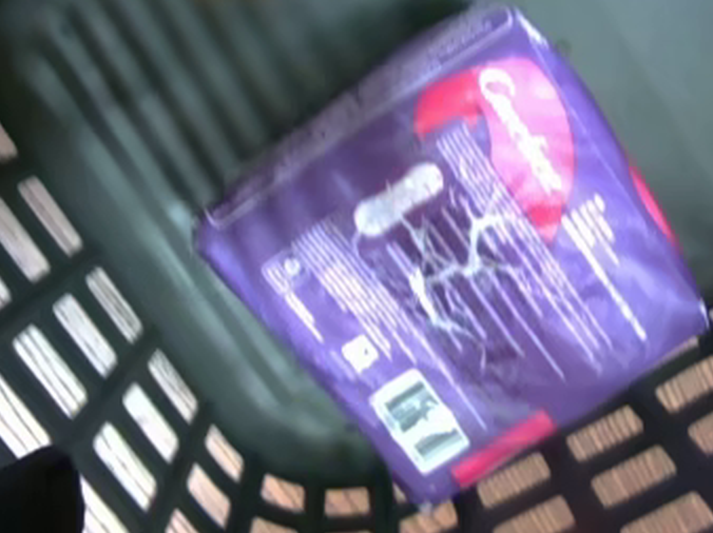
### After turning the picture upside down, would the printed barcode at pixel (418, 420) end up nearer the bottom edge than the purple packet at pixel (437, 241)?
No

### In a top-to-bottom list of what's in the photo, would the purple packet at pixel (437, 241) be placed after the printed barcode?
No

### False or true: the purple packet at pixel (437, 241) is not smaller than the printed barcode in real life?
True

### Which of the printed barcode or the purple packet at pixel (437, 241) would need the larger backdrop to be photographed in full?
The purple packet

